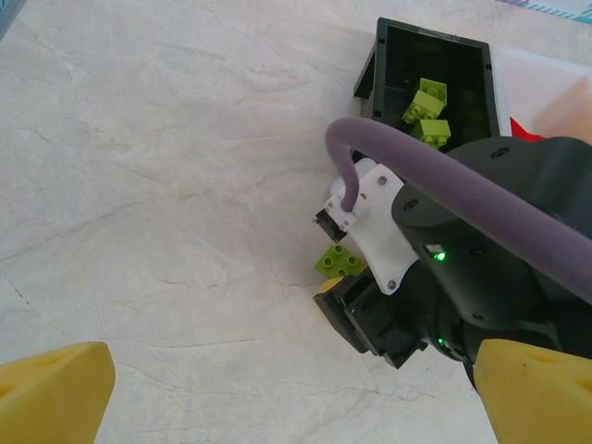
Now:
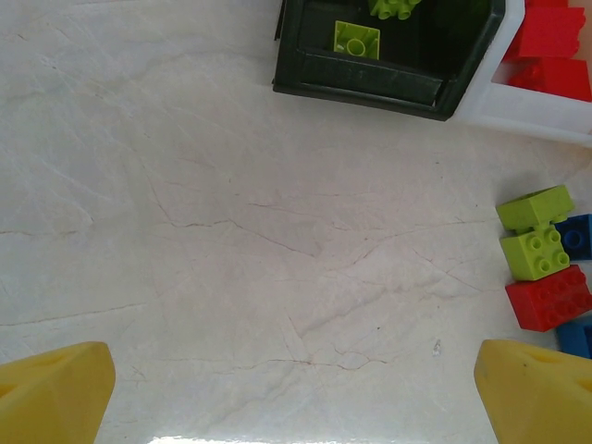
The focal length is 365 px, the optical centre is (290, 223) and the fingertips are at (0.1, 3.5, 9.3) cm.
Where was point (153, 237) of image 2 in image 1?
[267, 292]
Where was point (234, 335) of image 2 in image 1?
[322, 366]
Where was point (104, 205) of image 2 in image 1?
[236, 268]
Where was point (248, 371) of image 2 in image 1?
[332, 395]
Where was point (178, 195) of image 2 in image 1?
[283, 264]
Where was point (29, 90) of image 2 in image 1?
[191, 191]
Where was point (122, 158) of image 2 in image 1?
[247, 237]
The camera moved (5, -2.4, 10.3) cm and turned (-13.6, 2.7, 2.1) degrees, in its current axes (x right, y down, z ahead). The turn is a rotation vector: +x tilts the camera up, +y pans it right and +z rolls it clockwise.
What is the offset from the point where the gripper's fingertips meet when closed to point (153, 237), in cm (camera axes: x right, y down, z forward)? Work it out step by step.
Match in image 1: (267, 292)
Lens distortion: small
Without the rotation = (267, 292) rotated by (13.6, -2.7, -2.1) degrees = (251, 206)
Shift in x = 251 − 153 = 98 px
Pixels from centre = 251 − 290 = -39 px
Depth = (focal length × move right − pixels from centre × move ahead) / shift = (365 × 5 − (-39) × 10.3) / 98 = (1825 − (-401.7)) / 98 = 2226.7 / 98 = 22.7 cm
Right of the camera = (x − centre x) × depth / focal length = (153 − 290) × 22.7 / 365 = -8.5 cm
Down from the camera = (y − centre y) × depth / focal length = (237 − 223) × 22.7 / 365 = 0.9 cm
Offset = (right, down, depth) − fingertips = (-8.5, 0.9, 22.7) − (0.1, 3.5, 9.3) = (-8.6, -2.6, 13.4) cm
Would the fingertips close on that exact spot? no
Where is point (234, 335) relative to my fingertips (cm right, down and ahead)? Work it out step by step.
Match in image 1: (322, 366)
Lens distortion: small
Without the rotation = (322, 366) rotated by (13.6, -2.7, -2.1) degrees = (307, 272)
Shift in x = 307 − 234 = 73 px
Pixels from centre = 307 − 290 = 17 px
Depth = (focal length × move right − pixels from centre × move ahead) / shift = (365 × 5 − 17 × 10.3) / 73 = (1825 − 175.1) / 73 = 1649.9 / 73 = 22.6 cm
Right of the camera = (x − centre x) × depth / focal length = (234 − 290) × 22.6 / 365 = -3.5 cm
Down from the camera = (y − centre y) × depth / focal length = (335 − 223) × 22.6 / 365 = 6.9 cm
Offset = (right, down, depth) − fingertips = (-3.5, 6.9, 22.6) − (0.1, 3.5, 9.3) = (-3.6, 3.4, 13.3) cm
Would the fingertips close on that exact spot? no
